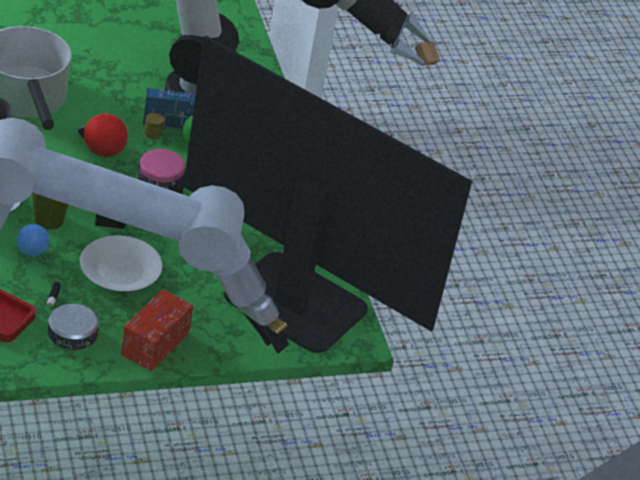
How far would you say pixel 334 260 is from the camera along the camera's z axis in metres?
3.31

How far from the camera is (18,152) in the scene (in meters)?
2.84

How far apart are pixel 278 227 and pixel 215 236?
18.71 inches

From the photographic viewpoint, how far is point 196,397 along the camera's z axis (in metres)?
4.43

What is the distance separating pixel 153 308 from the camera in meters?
3.26

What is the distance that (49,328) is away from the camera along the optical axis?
325.0cm

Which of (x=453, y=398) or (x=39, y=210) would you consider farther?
(x=453, y=398)

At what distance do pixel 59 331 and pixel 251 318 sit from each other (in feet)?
1.21

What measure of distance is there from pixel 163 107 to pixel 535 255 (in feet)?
5.15

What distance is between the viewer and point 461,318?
4764 millimetres

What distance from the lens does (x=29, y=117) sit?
3.70 meters

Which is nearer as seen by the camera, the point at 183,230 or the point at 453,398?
the point at 183,230

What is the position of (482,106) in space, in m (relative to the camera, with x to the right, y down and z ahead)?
(0.459, -0.377, 5.443)

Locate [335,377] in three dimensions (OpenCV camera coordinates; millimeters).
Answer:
(37, 324, 4543)

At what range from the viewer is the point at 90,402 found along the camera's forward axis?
436.5 centimetres

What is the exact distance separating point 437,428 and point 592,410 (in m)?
0.40

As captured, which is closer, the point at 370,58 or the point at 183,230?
the point at 183,230
